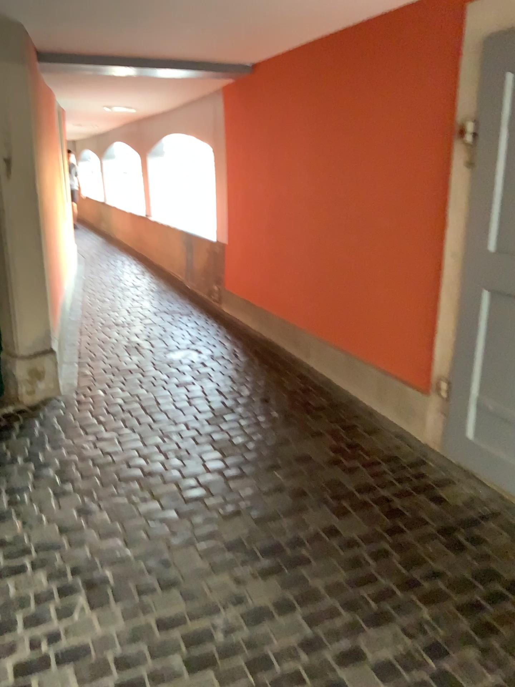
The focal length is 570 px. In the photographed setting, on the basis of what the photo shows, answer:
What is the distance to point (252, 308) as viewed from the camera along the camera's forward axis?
4898 mm

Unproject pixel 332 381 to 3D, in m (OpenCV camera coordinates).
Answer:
(0.48, 0.26, 3.73)

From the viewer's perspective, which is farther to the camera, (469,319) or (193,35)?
(193,35)

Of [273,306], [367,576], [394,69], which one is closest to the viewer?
[367,576]

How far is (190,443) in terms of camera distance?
296 centimetres

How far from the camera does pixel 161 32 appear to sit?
123 inches

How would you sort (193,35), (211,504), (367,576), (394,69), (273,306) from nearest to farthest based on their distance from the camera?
(367,576), (211,504), (394,69), (193,35), (273,306)

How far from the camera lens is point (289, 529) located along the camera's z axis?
2299mm

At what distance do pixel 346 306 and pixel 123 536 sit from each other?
1.97 meters

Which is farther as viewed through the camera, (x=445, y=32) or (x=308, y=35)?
(x=308, y=35)

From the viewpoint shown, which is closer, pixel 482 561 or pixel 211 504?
pixel 482 561

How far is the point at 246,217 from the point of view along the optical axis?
4777mm

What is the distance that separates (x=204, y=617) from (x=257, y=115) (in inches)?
142

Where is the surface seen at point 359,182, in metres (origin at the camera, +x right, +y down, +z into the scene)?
(0.58, -0.91, 3.25)

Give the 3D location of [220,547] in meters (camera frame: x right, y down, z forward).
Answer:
(-0.15, 0.79, 2.19)

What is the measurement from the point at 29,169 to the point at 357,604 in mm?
2752

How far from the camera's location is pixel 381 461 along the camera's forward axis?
281 centimetres

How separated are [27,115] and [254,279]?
2186 mm

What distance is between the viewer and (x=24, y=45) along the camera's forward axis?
3232mm

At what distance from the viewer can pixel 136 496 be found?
2.50 meters

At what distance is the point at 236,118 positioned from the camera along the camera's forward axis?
463 cm

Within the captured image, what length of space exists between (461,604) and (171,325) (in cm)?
355

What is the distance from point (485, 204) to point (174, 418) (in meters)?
1.94
